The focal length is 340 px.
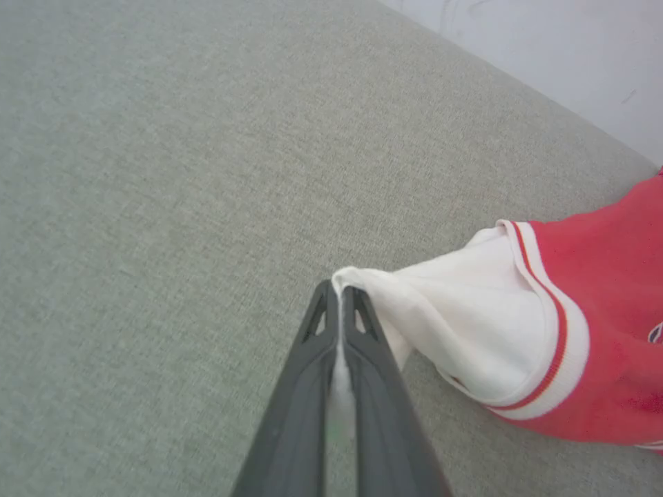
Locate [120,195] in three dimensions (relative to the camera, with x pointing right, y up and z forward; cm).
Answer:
(-10.1, 2.6, 16.9)

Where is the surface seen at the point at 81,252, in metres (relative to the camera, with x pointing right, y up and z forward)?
(-0.110, -0.002, 0.155)

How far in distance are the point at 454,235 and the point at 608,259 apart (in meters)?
0.095

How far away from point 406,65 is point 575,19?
279 millimetres

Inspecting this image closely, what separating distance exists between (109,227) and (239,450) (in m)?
0.113

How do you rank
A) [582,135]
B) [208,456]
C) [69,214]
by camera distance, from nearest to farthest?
[208,456]
[69,214]
[582,135]

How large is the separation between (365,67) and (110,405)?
25.6 cm

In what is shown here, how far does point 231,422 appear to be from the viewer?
137 millimetres

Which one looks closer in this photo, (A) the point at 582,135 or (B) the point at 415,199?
(B) the point at 415,199

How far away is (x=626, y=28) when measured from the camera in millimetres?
354

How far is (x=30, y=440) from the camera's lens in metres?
0.127

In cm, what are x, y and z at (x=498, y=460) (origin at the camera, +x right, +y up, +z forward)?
(7.3, -9.3, 14.5)

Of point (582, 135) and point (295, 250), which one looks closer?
point (295, 250)

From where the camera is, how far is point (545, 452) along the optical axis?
14.9cm

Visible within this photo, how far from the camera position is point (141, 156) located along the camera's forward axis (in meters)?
0.180

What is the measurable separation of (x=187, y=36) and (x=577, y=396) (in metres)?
0.303

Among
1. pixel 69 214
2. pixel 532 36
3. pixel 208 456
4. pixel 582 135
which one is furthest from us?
pixel 532 36

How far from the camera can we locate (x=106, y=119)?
18.8cm

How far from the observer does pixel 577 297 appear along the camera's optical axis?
6.26 inches

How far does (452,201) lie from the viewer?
0.657 feet

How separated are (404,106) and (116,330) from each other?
0.215 m

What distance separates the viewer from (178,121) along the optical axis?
19.5 cm

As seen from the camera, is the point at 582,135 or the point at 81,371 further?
the point at 582,135
